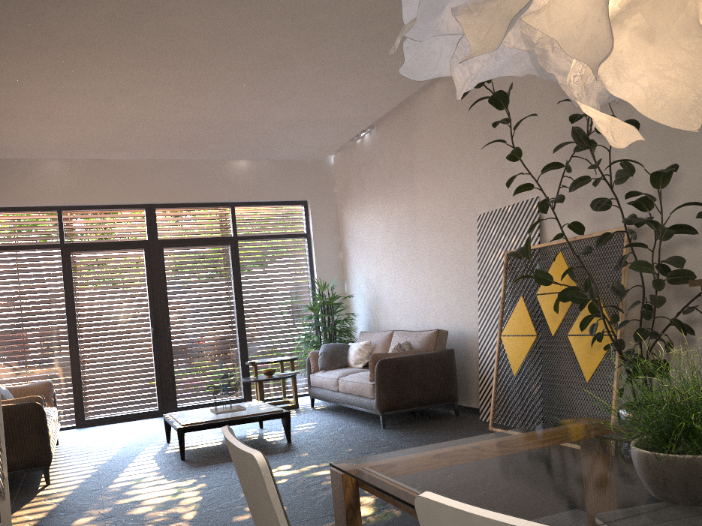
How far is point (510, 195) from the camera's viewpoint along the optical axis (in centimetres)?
615

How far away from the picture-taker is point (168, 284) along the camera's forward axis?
9.25 m

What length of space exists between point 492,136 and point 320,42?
186cm

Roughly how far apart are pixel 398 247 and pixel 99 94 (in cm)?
380

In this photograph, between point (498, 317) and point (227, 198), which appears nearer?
point (498, 317)

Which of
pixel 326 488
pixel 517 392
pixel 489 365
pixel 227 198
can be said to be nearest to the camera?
pixel 326 488

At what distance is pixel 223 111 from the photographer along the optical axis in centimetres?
717

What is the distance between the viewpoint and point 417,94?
7600 mm

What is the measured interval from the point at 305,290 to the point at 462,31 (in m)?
8.57

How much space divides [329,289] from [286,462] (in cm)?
480

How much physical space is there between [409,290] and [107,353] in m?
4.13

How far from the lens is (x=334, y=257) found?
32.9 feet

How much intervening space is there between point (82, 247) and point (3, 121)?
90.6 inches

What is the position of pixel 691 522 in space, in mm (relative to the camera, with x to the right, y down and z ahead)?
(631, 480, 1199)

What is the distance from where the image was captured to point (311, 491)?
436cm

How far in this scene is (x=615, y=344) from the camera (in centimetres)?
434

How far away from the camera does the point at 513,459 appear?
1807mm

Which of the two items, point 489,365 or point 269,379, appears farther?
point 269,379

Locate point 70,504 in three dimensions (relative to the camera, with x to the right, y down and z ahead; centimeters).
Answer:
(-198, 170, 460)

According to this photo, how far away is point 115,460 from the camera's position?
6.10 metres

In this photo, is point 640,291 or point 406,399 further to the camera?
point 406,399

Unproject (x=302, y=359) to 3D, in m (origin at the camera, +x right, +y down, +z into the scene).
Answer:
(-0.72, 1.44, 9.86)

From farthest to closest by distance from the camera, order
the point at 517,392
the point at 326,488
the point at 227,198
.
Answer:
the point at 227,198
the point at 517,392
the point at 326,488
